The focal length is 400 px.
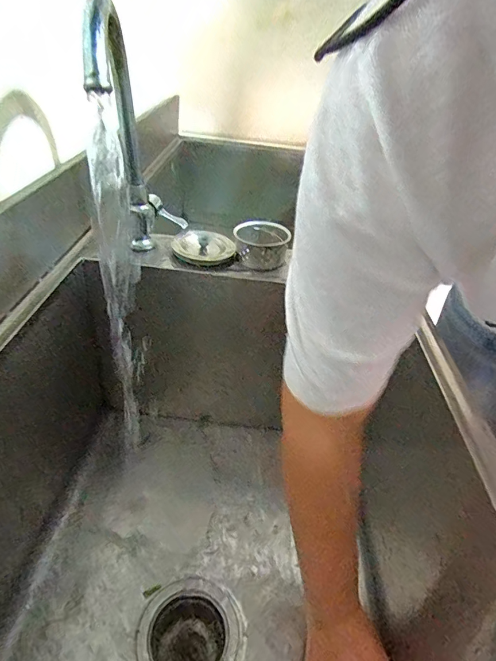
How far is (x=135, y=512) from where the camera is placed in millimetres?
534

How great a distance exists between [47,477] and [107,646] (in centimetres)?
20.8

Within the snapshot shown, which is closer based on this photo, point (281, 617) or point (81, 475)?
point (281, 617)

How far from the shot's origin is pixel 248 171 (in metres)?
1.047

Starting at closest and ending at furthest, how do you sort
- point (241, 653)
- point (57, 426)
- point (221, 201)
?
1. point (241, 653)
2. point (57, 426)
3. point (221, 201)

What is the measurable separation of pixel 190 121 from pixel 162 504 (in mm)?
956

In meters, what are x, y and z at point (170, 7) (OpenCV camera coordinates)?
(-0.156, -0.648, 0.804)

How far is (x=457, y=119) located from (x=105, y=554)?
54.3cm

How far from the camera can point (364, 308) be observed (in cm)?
26.0

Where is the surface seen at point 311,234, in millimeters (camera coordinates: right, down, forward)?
(41, -61, 258)

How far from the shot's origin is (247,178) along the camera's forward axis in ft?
3.466

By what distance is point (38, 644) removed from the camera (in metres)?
0.407

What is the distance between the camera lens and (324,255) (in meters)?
0.254

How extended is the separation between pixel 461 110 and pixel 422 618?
435 millimetres

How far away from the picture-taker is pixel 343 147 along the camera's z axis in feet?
0.692

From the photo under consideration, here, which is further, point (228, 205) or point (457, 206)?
point (228, 205)

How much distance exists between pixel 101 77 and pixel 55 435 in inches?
17.27

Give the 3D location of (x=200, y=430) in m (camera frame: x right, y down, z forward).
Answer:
(-0.077, 0.161, 0.645)

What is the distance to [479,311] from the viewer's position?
0.281 metres

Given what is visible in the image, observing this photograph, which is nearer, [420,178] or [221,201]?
[420,178]

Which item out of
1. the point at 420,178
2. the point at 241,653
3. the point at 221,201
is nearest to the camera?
the point at 420,178

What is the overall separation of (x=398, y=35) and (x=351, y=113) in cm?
3.6

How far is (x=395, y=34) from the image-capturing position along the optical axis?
179 millimetres
